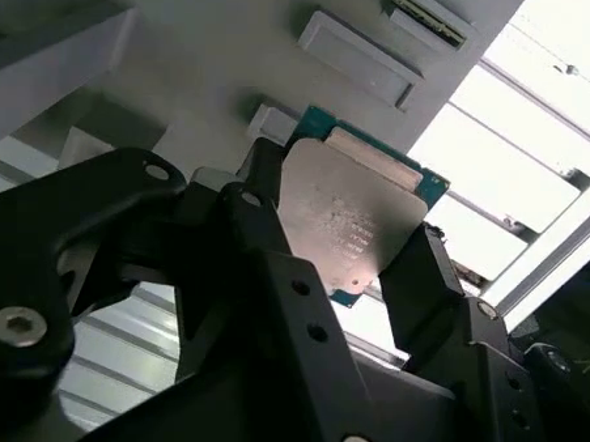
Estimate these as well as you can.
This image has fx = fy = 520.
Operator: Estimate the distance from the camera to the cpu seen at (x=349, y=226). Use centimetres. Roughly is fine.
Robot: about 15 centimeters
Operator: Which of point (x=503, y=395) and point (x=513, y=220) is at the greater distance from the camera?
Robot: point (x=513, y=220)
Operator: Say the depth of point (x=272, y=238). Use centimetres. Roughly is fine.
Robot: about 10 centimeters
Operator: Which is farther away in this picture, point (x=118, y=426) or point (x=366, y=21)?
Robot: point (x=366, y=21)
